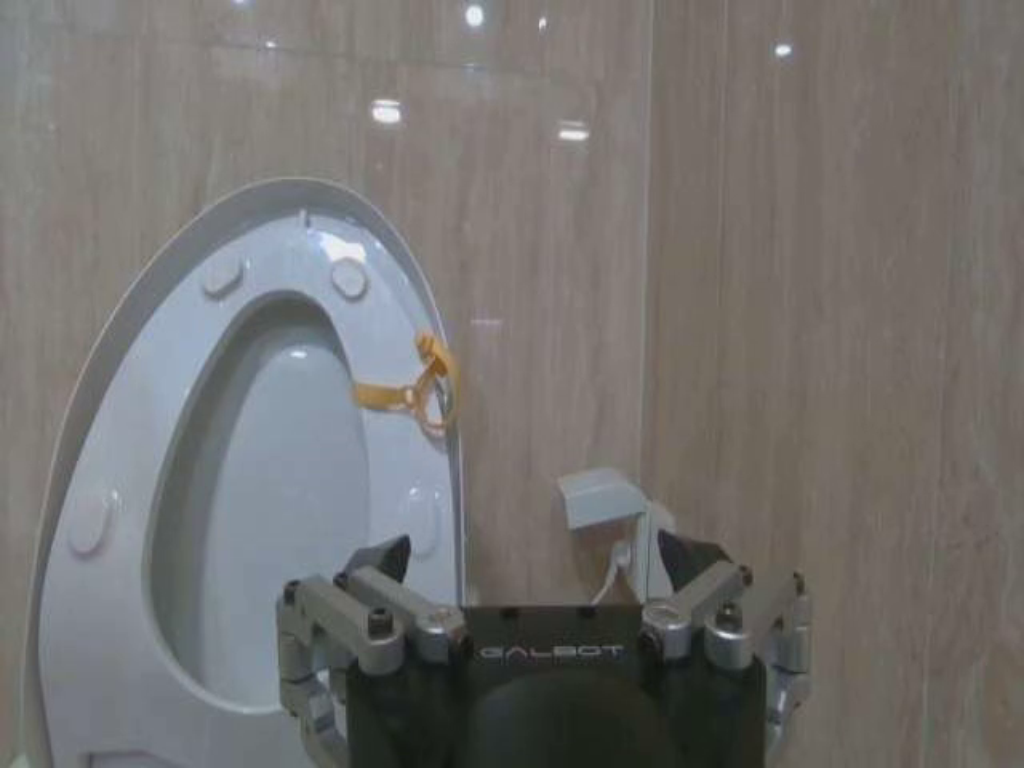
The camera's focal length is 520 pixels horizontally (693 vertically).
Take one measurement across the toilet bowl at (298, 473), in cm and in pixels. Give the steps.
True size: about 35.9 cm
Edge pixels: (52, 473), (460, 473)
Size in the image = 460 - 52 = 408 px
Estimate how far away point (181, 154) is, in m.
0.79
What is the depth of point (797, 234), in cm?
47.6
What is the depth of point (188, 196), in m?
0.79
